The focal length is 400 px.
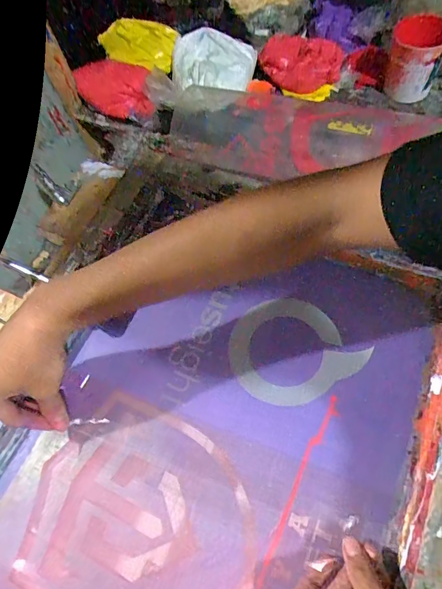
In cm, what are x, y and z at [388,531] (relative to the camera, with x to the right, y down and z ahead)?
(14.5, 20.5, 34.3)

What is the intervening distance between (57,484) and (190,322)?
21.3 centimetres

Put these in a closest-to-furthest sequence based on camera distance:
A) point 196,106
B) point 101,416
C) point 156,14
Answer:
point 101,416
point 196,106
point 156,14

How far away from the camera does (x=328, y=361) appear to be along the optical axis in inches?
16.42

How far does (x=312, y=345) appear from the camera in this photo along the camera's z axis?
0.425m

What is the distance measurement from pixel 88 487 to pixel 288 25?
87.0cm

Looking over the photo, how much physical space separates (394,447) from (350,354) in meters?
0.096

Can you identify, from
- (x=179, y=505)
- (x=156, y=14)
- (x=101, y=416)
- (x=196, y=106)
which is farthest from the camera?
(x=156, y=14)

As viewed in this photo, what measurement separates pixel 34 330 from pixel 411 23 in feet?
2.182

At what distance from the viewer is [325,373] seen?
41.3 cm

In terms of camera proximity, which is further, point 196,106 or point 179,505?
point 196,106

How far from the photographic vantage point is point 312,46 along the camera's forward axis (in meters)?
0.614

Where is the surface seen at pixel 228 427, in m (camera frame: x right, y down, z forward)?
(0.008, 0.135, 0.404)

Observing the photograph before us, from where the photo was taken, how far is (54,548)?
378 millimetres

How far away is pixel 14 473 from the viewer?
411 mm

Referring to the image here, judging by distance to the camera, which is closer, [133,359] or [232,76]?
[133,359]

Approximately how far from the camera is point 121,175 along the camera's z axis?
544mm

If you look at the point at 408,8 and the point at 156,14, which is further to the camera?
the point at 156,14

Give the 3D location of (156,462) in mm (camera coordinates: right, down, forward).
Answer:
(-64, 168, 397)

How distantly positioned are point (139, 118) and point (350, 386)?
0.518m

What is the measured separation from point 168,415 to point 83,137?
0.551 m

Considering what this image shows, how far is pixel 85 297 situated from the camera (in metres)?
0.322

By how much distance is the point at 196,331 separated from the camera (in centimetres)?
45.3
